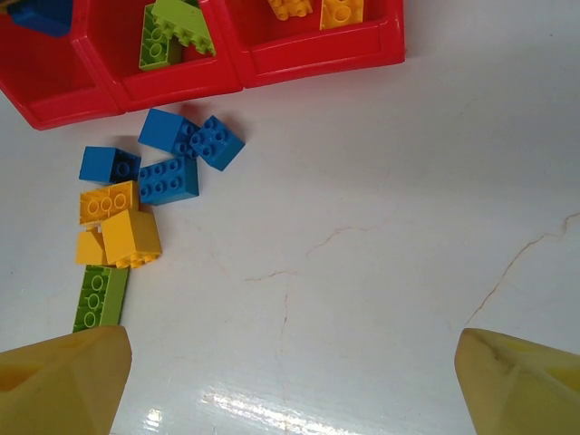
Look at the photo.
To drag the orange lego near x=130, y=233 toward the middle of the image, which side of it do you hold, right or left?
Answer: Right
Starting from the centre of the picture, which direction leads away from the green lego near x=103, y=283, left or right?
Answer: Right
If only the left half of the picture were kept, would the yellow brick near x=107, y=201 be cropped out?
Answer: No
